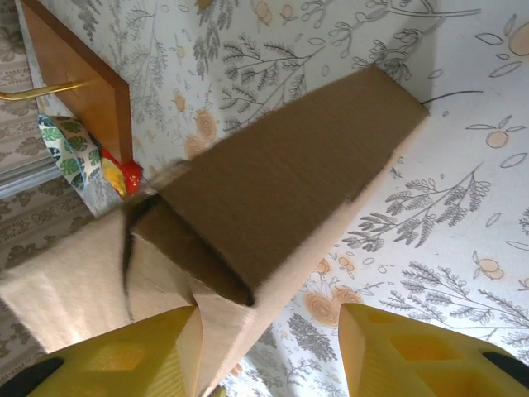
sideways alignment to the wallpaper near (434, 252)	right by 4.1 inches
gripper tip distance to the leaf-patterned bowl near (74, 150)	17.3 inches
TCP correction for the cardboard near (228, 231)	left by 0.4 inches and up by 1.1 inches
the wallpaper near (434, 252) offset from the fingertips along pointing direction	3.8 inches
the cardboard near (228, 231) distance from viewpoint	3.3 inches
